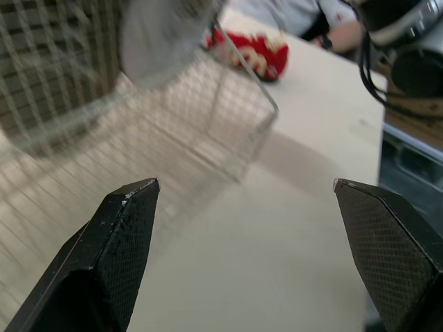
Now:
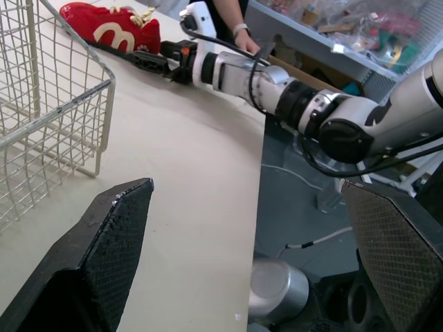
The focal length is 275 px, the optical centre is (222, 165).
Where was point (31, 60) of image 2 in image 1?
[214, 92]
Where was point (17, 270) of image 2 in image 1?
[195, 245]
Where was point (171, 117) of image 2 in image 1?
[295, 134]
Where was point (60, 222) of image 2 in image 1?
[219, 214]
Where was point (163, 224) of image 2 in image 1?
[293, 228]
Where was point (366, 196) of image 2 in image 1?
on the gripper
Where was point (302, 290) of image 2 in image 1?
hidden
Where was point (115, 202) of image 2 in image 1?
on the gripper
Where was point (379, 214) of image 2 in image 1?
on the gripper
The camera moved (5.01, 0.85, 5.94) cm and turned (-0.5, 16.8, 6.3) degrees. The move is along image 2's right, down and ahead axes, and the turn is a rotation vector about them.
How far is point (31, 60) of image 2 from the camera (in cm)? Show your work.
Match in image 1: (214, 92)
Lens distortion: small
Without the rotation = (214, 92) rotated by (0.5, -16.8, -6.3) degrees = (121, 91)
Shift in x = 121 - 31 = 90 px
Pixels from centre = 121 - 222 = -101 px
Depth = (focal length × move right - pixels from centre × move ahead) / shift = (275 × 5.01 - (-101) × 5.94) / 90 = (1377.75 - (-599.94)) / 90 = 1977.69 / 90 = 22.0 cm
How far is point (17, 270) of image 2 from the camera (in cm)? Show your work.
Match in image 1: (195, 245)
Lens distortion: small
Without the rotation = (195, 245) rotated by (0.5, -16.8, -6.3) degrees = (119, 255)
Shift in x = 119 - 17 = 102 px
Pixels from centre = 119 - 222 = -103 px
Depth = (focal length × move right - pixels from centre × move ahead) / shift = (275 × 5.01 - (-103) × 5.94) / 102 = (1377.75 - (-611.82)) / 102 = 1989.57 / 102 = 19.5 cm
